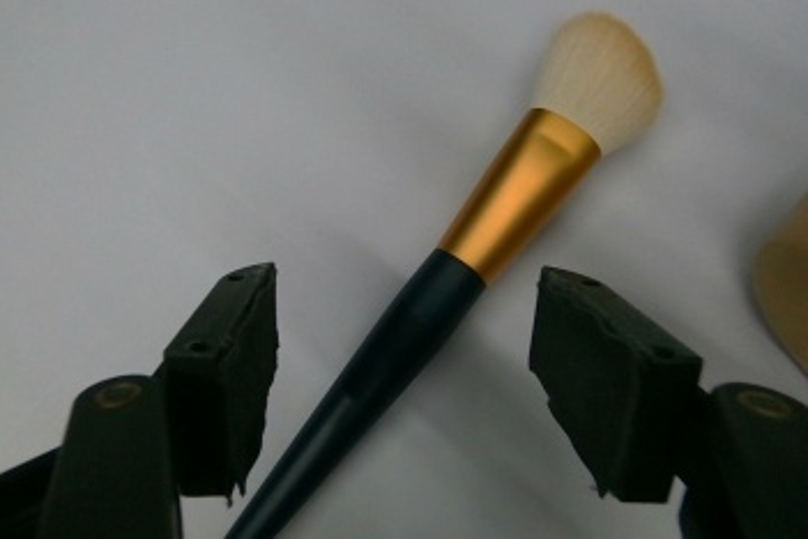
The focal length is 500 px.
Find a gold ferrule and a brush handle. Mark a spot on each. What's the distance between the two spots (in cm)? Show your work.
Gold ferrule: pixel (544, 160), depth: about 12.7 cm
Brush handle: pixel (429, 307), depth: about 12.5 cm
Difference across the image: about 4.7 cm
Depth difference = 12.7 - 12.5 = 0.2 cm
Total distance = sqrt(difference across the image^2 + depth difference^2) = sqrt(4.7^2 + 0.2^2) = 4.7 cm
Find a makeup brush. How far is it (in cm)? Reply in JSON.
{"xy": [599, 88], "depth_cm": 12.6}
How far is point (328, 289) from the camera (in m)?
0.143
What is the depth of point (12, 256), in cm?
16.3
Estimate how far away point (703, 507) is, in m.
0.063
